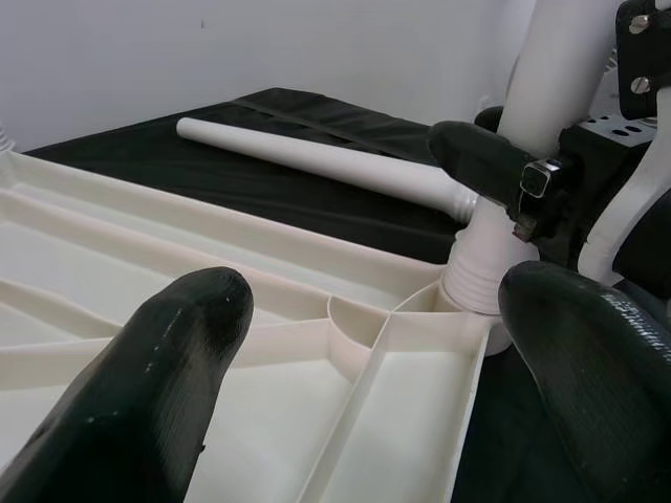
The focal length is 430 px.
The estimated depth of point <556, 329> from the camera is eight centimetres.
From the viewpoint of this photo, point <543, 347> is eight centimetres away.
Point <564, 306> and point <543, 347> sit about one centimetre from each other.
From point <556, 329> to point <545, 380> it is one centimetre.
